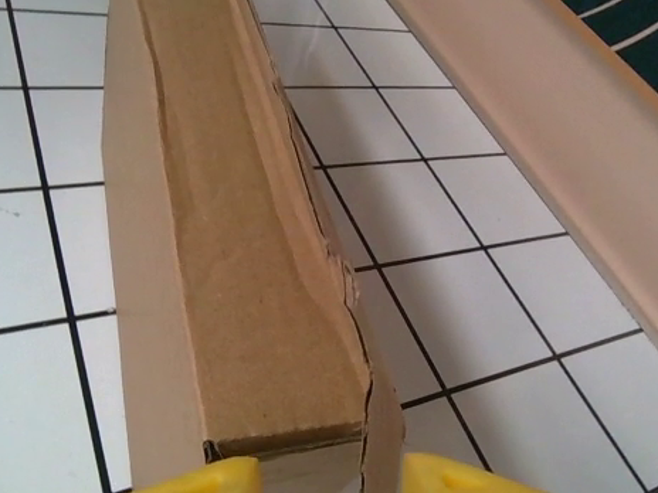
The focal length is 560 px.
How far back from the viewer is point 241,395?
0.418ft

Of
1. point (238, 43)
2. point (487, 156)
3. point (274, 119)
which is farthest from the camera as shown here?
point (487, 156)

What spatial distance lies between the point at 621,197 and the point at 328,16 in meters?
0.345

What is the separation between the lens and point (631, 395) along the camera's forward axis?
0.389m

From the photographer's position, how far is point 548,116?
538 mm

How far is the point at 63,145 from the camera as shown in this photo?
377mm

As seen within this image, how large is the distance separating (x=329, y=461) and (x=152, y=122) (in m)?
0.122

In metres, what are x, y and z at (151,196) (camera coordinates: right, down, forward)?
(-0.061, -0.017, 0.191)

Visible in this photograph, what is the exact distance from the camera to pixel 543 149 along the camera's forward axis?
0.544 m

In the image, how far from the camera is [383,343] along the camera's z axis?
35.3 cm

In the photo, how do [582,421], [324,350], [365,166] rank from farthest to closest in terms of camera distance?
[365,166] > [582,421] > [324,350]

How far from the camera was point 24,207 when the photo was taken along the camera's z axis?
13.23 inches

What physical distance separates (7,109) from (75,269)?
0.145 m

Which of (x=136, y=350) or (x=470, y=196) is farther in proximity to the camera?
(x=470, y=196)

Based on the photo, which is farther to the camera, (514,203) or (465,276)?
(514,203)

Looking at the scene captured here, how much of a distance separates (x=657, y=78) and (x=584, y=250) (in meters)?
0.145

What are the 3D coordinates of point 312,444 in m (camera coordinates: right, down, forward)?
(-0.004, 0.046, 0.127)

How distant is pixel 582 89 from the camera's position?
50.6 cm

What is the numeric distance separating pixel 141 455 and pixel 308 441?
126 millimetres

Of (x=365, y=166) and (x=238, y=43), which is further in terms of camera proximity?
(x=365, y=166)

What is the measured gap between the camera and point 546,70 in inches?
21.11

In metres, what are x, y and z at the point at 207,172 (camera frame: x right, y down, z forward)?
(-0.037, -0.022, 0.171)

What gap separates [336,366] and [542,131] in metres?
0.475
